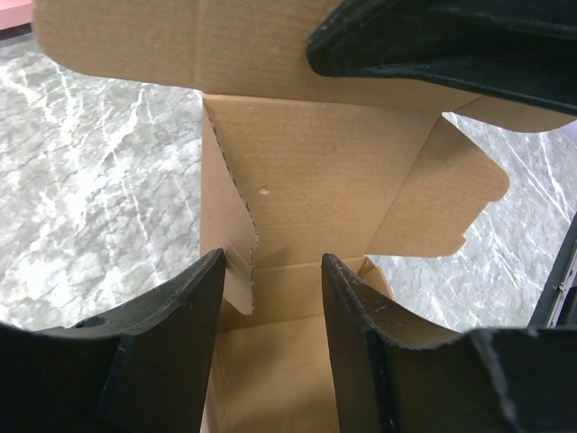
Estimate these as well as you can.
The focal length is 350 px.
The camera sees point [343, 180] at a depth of 14.9cm.
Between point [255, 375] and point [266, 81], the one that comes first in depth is point [266, 81].
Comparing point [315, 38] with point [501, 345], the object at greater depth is point [315, 38].
